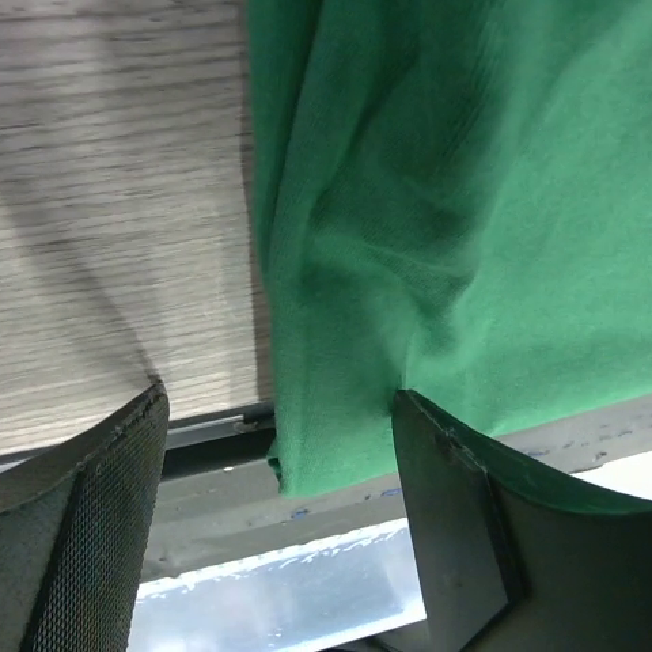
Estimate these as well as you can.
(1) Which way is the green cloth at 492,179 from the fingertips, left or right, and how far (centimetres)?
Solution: right 4.1 cm
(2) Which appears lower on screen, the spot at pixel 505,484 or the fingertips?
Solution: the spot at pixel 505,484
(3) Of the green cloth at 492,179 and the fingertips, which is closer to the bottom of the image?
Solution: the fingertips
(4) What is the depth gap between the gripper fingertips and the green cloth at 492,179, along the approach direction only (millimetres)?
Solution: approx. 5 mm
